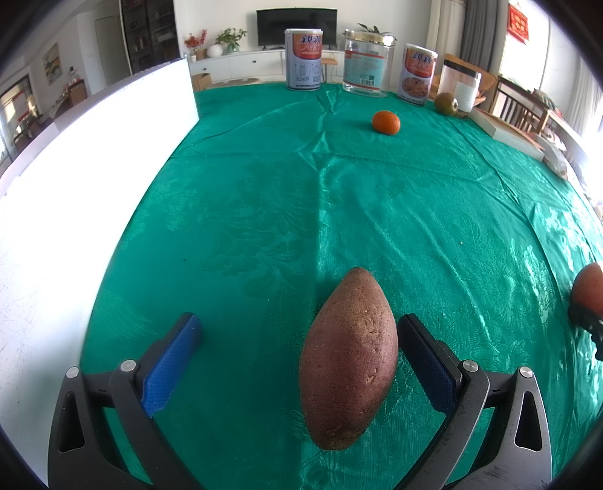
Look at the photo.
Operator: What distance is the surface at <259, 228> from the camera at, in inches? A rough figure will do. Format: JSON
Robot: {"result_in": 6}
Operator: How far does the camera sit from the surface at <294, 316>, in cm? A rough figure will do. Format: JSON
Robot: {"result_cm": 12}
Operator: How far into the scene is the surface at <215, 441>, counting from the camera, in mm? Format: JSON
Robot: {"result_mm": 76}
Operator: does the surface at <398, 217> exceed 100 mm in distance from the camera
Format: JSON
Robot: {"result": true}
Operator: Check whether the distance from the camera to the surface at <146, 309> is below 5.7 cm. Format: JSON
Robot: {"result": false}
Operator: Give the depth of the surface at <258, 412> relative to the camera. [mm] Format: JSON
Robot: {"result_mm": 86}
